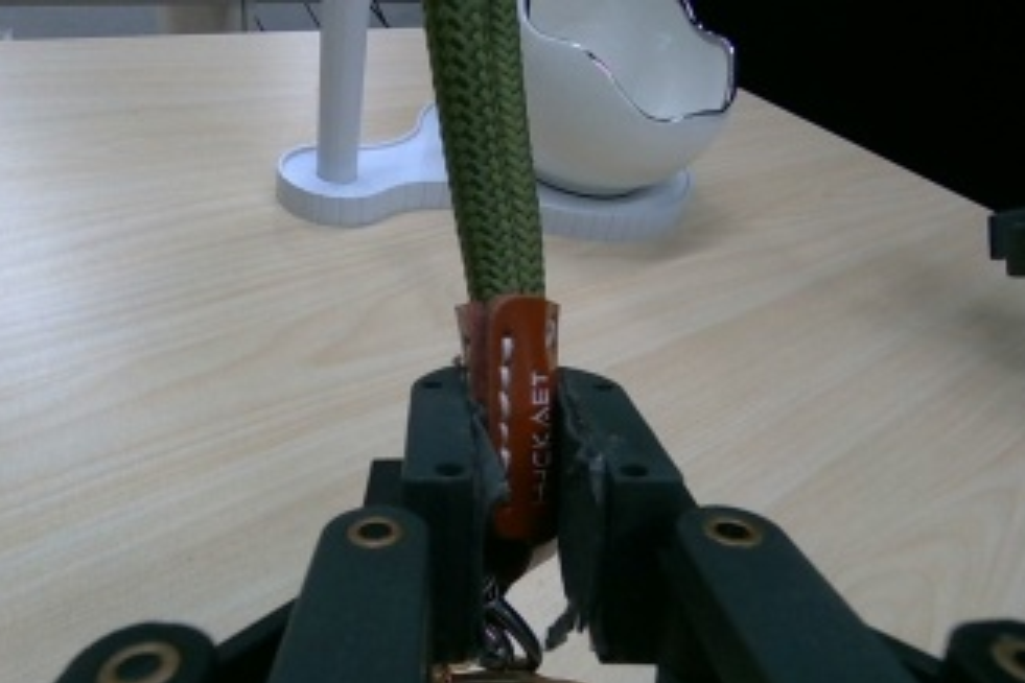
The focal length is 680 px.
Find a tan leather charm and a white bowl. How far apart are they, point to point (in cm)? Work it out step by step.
Tan leather charm: pixel (509, 324), depth ≈ 9.4 cm
White bowl: pixel (603, 117), depth ≈ 31.3 cm
Difference in the image plane ≈ 12.7 cm
Depth difference = 31.3 - 9.4 = 21.9 cm
Distance = √(difference in the image plane² + depth difference²) = √(12.7² + 21.9²) = 25.3 cm
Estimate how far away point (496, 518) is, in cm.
9.4
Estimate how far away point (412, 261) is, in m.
0.316
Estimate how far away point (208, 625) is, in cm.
17.4
